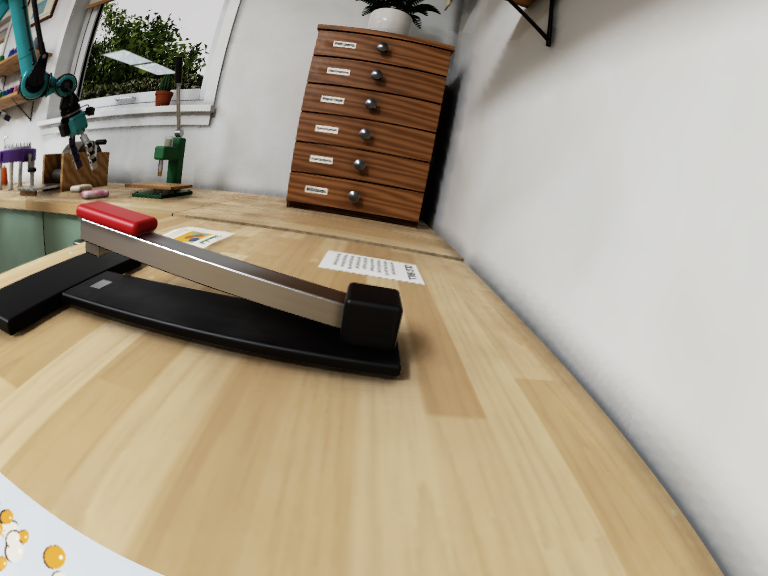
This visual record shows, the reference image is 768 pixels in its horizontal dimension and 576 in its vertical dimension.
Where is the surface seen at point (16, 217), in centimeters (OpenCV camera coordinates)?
(-127.0, -24.4, 60.9)

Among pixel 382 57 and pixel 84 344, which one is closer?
pixel 84 344

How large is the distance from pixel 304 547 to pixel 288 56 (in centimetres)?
146.0

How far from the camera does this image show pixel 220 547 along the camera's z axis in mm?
86

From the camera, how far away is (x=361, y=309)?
21.7 cm

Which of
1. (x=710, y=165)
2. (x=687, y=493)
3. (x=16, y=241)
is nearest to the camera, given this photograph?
(x=687, y=493)

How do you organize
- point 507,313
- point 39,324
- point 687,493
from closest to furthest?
1. point 687,493
2. point 39,324
3. point 507,313

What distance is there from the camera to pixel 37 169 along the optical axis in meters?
1.093

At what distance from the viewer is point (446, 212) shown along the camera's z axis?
920 millimetres

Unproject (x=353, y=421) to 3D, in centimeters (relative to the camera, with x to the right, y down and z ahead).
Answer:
(-1.7, 7.5, 17.5)

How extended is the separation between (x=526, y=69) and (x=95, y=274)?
678 mm

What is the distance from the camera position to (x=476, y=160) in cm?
69.6

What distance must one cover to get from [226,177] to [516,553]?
1.445m

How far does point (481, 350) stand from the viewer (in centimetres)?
29.0

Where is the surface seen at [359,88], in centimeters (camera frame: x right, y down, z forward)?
(-7.4, -59.9, 86.9)

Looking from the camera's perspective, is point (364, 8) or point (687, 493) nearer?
point (687, 493)

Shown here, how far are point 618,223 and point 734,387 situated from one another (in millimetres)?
178

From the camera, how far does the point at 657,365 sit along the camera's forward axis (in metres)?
0.178

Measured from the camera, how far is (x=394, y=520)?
0.117 metres

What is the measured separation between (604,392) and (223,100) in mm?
1504

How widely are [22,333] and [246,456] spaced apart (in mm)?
219

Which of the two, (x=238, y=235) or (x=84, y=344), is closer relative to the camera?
(x=84, y=344)

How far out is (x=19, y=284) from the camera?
175mm
